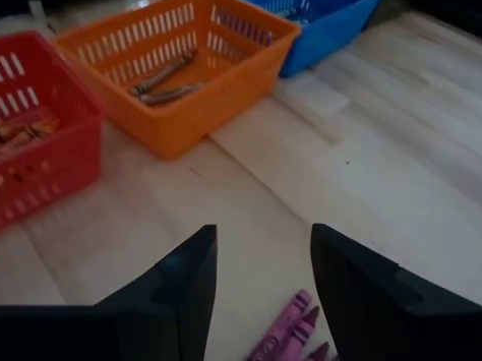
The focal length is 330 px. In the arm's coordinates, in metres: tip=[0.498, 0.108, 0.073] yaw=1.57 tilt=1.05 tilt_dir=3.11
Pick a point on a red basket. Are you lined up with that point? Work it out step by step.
Red basket: at (1, 79)
Where the gripper would land if it went straight down: (245, 314)
Gap right in the image: about -0.171 m
Gap up in the image: about 0.140 m
Image right, in the arm's axes = (cos(yaw), sin(yaw)) = (cos(1.57), sin(1.57)) = (0.001, 1.000)
Image up, in the arm's axes = (-sin(yaw), cos(yaw)) = (-1.000, 0.001)
Move = gap right * image right + gap up * image up = -0.171 * (0.001, 1.000) + 0.140 * (-1.000, 0.001) = (-0.140, -0.171) m
New position = tip + move = (0.498, 0.108) + (-0.140, -0.171) = (0.358, -0.063) m
Distance to move = sqrt((-0.140)^2 + (-0.171)^2) = 0.221 m
Lined up (within 0.02 m)? 0.221 >= 0.02, so no
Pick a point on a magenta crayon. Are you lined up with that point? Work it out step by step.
Magenta crayon: at (269, 345)
Where the gripper would land if it went straight down: (245, 314)
Gap right in the image: about 0.011 m
Gap up in the image: about -0.015 m
Image right, in the arm's axes = (cos(yaw), sin(yaw)) = (cos(1.57), sin(1.57)) = (0.001, 1.000)
Image up, in the arm's axes = (-sin(yaw), cos(yaw)) = (-1.000, 0.001)
Move = gap right * image right + gap up * image up = 0.011 * (0.001, 1.000) + (-0.015) * (-1.000, 0.001) = (0.015, 0.011) m
New position = tip + move = (0.498, 0.108) + (0.015, 0.011) = (0.513, 0.119) m
Distance to move = sqrt(0.015^2 + 0.011^2) = 0.019 m
Lined up (within 0.02 m)? 0.019 < 0.02, so yes
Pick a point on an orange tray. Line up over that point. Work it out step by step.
Orange tray: at (119, 49)
Where the gripper would land if it went straight down: (245, 314)
Gap right in the image: about -0.100 m
Gap up in the image: about 0.187 m
Image right, in the arm's axes = (cos(yaw), sin(yaw)) = (cos(1.57), sin(1.57)) = (0.001, 1.000)
Image up, in the arm's axes = (-sin(yaw), cos(yaw)) = (-1.000, 0.001)
Move = gap right * image right + gap up * image up = -0.100 * (0.001, 1.000) + 0.187 * (-1.000, 0.001) = (-0.187, -0.100) m
New position = tip + move = (0.498, 0.108) + (-0.187, -0.100) = (0.311, 0.008) m
Distance to move = sqrt((-0.187)^2 + (-0.100)^2) = 0.212 m
Lined up before the move (within 0.02 m)? 0.212 >= 0.02, so no
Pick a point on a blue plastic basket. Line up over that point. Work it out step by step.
Blue plastic basket: at (345, 14)
Where the gripper would land if it went straight down: (245, 314)
Gap right in the image: about 0.091 m
Gap up in the image: about 0.252 m
Image right, in the arm's axes = (cos(yaw), sin(yaw)) = (cos(1.57), sin(1.57)) = (0.001, 1.000)
Image up, in the arm's axes = (-sin(yaw), cos(yaw)) = (-1.000, 0.001)
Move = gap right * image right + gap up * image up = 0.091 * (0.001, 1.000) + 0.252 * (-1.000, 0.001) = (-0.252, 0.091) m
New position = tip + move = (0.498, 0.108) + (-0.252, 0.091) = (0.246, 0.199) m
Distance to move = sqrt((-0.252)^2 + 0.091^2) = 0.268 m
Lined up before the move (within 0.02 m)? 0.268 >= 0.02, so no
